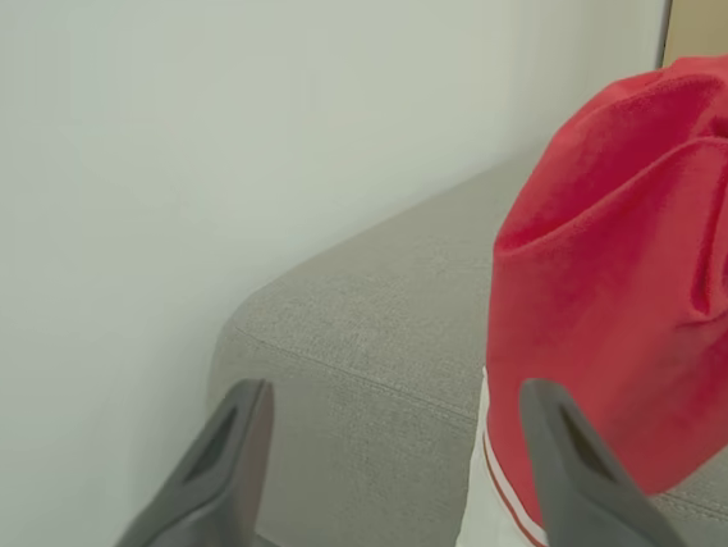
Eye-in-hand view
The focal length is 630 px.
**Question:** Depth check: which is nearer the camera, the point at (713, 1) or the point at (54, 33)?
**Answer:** the point at (54, 33)

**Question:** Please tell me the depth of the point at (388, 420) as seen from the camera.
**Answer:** 0.455 meters

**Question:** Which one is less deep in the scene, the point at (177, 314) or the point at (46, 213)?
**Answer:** the point at (46, 213)

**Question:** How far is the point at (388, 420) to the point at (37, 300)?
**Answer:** 0.327 meters

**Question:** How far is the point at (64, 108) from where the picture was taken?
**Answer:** 0.537 meters

